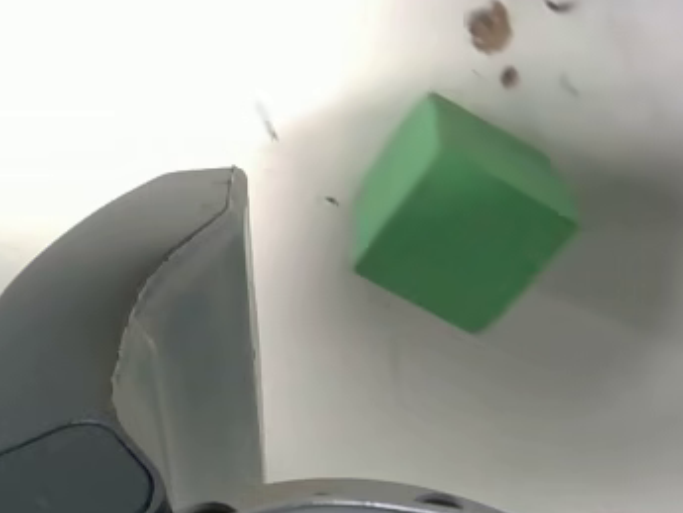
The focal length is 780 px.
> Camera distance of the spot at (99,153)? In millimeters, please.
225
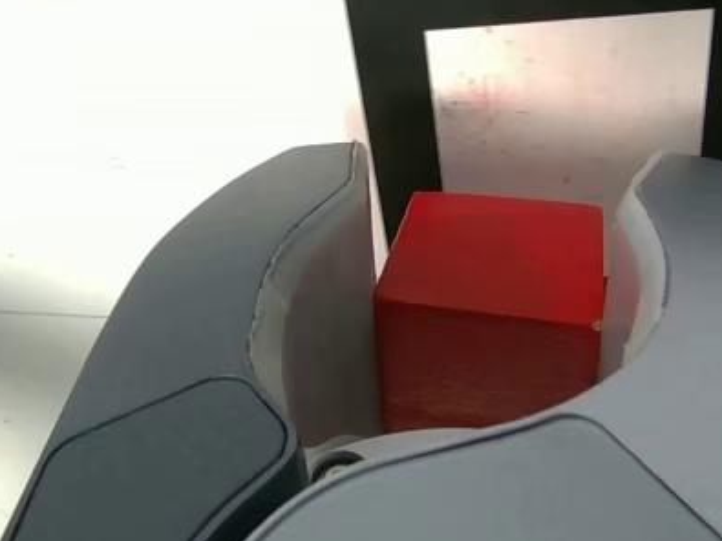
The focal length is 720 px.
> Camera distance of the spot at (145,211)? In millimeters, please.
216
